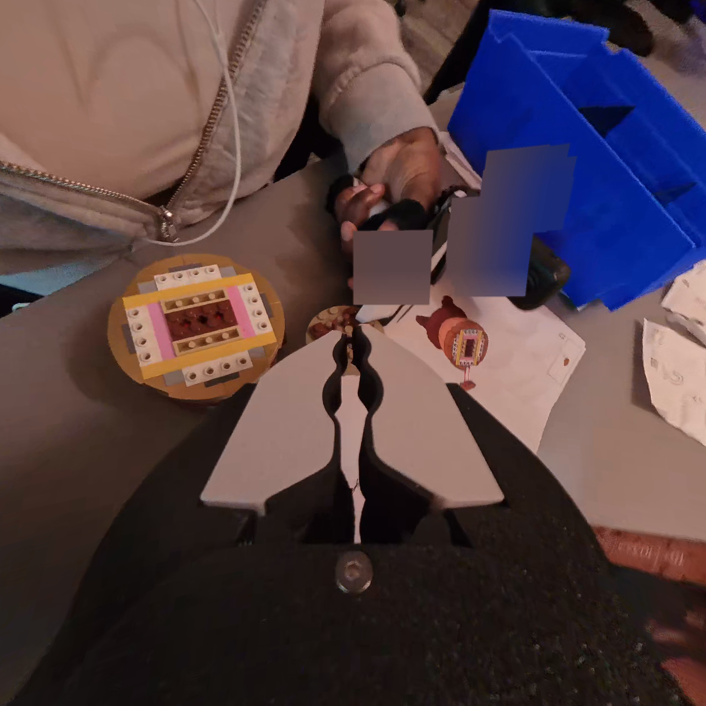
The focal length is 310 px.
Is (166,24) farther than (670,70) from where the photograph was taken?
No

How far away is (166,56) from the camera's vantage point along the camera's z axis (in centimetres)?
16.5

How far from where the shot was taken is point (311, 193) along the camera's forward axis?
297 millimetres

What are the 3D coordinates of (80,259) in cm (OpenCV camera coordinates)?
(-18.4, -6.3, 21.2)

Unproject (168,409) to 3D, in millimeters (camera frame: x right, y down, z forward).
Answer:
(-119, 37, 201)

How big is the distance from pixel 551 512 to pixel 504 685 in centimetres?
3.2

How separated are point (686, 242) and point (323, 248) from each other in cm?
28.0

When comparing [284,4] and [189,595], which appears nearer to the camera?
[189,595]

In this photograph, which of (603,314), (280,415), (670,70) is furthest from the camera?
(670,70)

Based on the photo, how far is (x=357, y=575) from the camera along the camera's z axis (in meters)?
0.051

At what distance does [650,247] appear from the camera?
25.1 centimetres

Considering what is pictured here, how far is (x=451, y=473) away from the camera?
6.8cm

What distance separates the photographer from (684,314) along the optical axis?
1.238ft

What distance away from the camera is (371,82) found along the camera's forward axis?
0.234 metres

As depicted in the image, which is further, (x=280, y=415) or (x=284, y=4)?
(x=284, y=4)

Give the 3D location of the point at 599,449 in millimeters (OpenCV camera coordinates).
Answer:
(222, 87, 277)

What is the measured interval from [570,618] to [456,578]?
0.052 ft

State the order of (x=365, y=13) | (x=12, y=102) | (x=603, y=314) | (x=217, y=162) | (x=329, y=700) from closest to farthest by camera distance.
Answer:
1. (x=329, y=700)
2. (x=12, y=102)
3. (x=217, y=162)
4. (x=365, y=13)
5. (x=603, y=314)

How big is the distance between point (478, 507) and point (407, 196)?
8.23 inches

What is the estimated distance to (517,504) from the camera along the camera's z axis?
6.2 centimetres

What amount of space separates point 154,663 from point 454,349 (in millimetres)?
263

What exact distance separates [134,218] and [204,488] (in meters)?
0.200

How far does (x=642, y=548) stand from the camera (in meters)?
0.179
